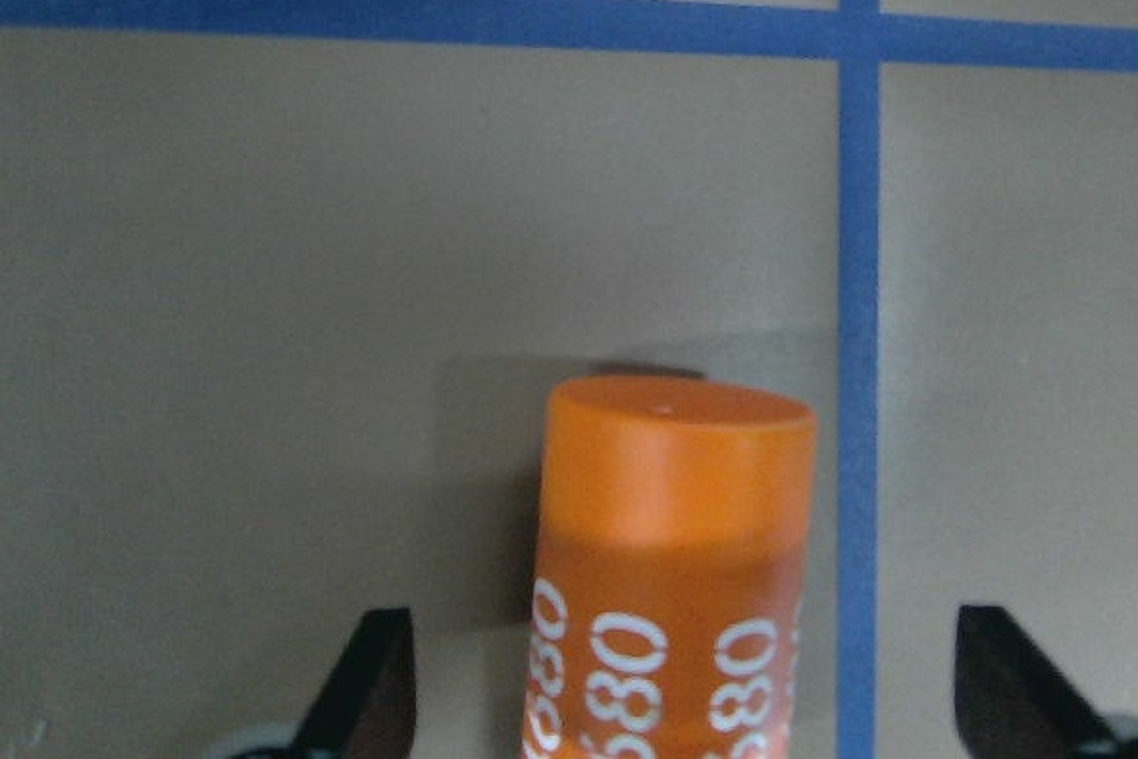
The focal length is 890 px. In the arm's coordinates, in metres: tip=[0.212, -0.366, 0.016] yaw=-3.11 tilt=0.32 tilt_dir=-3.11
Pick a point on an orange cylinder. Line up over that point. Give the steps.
Orange cylinder: pixel (676, 530)
Spot straight below the gripper: (690, 620)
Gap right in the picture ≈ -0.009 m
Gap up in the picture ≈ 0.023 m
Picture right, in the arm's axes = (cos(yaw), sin(yaw)) = (cos(-3.11), sin(-3.11)) = (-1.000, -0.032)
Picture up, in the arm's axes = (-sin(yaw), cos(yaw)) = (0.032, -1.000)
Move = gap right × picture right + gap up × picture up = -0.009 × (-1.000, -0.032) + 0.023 × (0.032, -1.000) = (0.010, -0.023) m
Target = tip + move = (0.212, -0.366) + (0.010, -0.023) = (0.222, -0.389) m
Distance to move = √(0.010² + (-0.023)²) = 0.025 m
Already lined up (within 0.02 m)? 0.025 ≥ 0.02, so no
